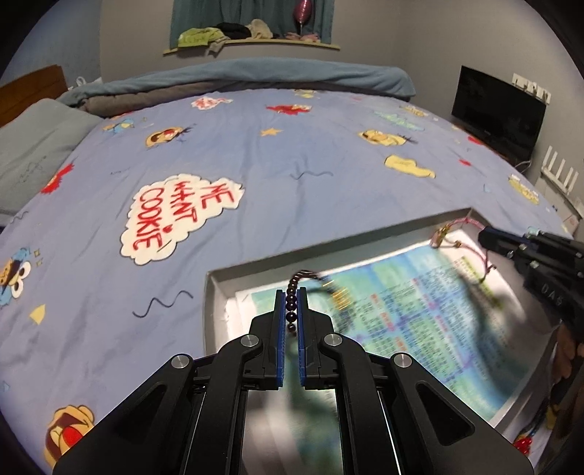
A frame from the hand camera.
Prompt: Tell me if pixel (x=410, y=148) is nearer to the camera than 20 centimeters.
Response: No

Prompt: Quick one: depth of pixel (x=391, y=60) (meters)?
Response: 1.653 meters

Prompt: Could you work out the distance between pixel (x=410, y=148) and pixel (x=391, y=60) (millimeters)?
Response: 2295 millimeters

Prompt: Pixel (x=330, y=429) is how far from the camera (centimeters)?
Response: 10.1 centimeters

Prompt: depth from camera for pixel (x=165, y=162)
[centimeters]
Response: 31.9 centimeters

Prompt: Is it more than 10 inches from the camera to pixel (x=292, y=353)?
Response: No

